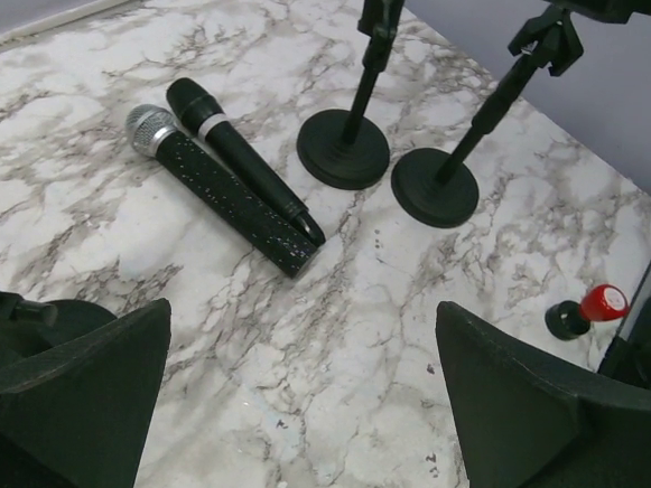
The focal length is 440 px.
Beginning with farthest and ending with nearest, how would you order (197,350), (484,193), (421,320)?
(484,193) > (421,320) > (197,350)

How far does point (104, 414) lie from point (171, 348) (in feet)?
0.944

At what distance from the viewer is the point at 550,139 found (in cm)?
64.1

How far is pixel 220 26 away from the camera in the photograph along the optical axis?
0.588m

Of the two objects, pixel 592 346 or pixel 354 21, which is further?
pixel 354 21

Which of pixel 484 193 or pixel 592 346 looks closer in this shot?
pixel 592 346

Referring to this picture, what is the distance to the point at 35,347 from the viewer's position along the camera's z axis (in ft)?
0.920

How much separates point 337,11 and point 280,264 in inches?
17.74

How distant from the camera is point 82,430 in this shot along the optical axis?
93mm

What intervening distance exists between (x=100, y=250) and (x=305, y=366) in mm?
216

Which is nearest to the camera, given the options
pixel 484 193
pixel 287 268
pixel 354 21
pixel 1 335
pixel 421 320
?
pixel 1 335

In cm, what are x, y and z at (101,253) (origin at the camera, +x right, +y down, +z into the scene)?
(-20.6, 0.9, 39.9)

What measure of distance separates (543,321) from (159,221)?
1.380 ft

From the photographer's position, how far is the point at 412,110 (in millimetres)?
597

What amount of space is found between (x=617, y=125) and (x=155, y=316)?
0.709m

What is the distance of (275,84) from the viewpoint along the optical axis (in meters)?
0.558

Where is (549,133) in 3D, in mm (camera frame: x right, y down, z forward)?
(329, -162, 646)

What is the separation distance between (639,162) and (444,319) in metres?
0.667

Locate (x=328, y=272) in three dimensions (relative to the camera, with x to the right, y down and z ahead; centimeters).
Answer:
(0.3, 2.9, 44.6)

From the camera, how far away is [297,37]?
614 millimetres

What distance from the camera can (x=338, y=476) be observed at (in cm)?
35.6

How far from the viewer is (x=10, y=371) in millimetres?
87

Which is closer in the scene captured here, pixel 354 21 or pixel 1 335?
pixel 1 335
